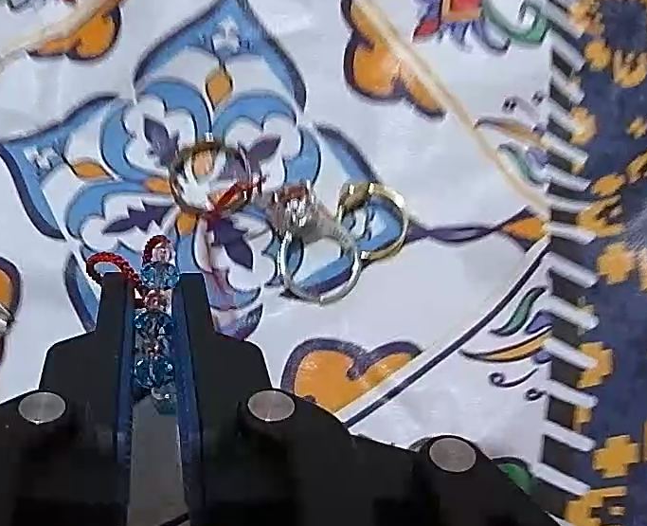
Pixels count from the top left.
Input: If you stretched a string from the point at (16, 309) straight to the point at (585, 139), how long would it be?
Output: Taking depth into account, the point at (16, 309) and the point at (585, 139) are 0.159 m apart.
Input: Using depth, how far is the point at (602, 396) from the point at (394, 76)?
Output: Measured in 3D, the distance from the point at (602, 396) to the point at (394, 76) is 0.100 m.
Input: What's the distance to the point at (215, 279) from the camera position?
Output: The distance between the lens and the point at (215, 279) is 0.140 m.
Input: Roughly how far is the point at (126, 396) from the point at (117, 462) in the actual scene?
Output: From the point at (126, 396) to the point at (117, 462) it is 0.014 m.
Input: depth from camera for the point at (602, 396)
Output: The point at (602, 396) has a depth from the camera of 0.117 m.
Input: Give the depth of the point at (16, 309) relative to the camera.
Output: From the lens, the point at (16, 309) is about 0.129 m away.
Input: Looking at this photo, what's the depth of the point at (126, 396)?
Output: The point at (126, 396) is at a depth of 0.084 m.
